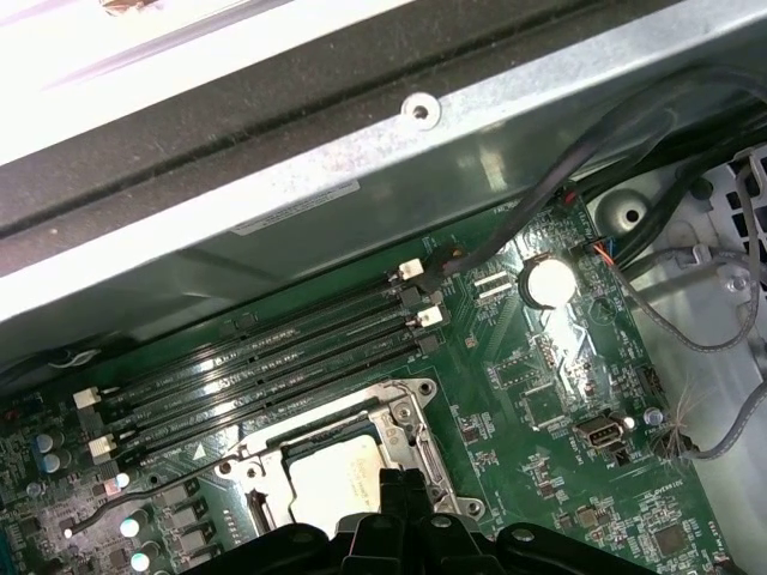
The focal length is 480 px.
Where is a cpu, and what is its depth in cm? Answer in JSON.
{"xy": [330, 480], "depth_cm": 19.7}
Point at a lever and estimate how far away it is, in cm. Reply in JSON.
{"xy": [145, 494], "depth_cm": 20.3}
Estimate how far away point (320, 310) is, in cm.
20.6
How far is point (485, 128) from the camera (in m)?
0.06
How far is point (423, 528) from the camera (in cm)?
10.7
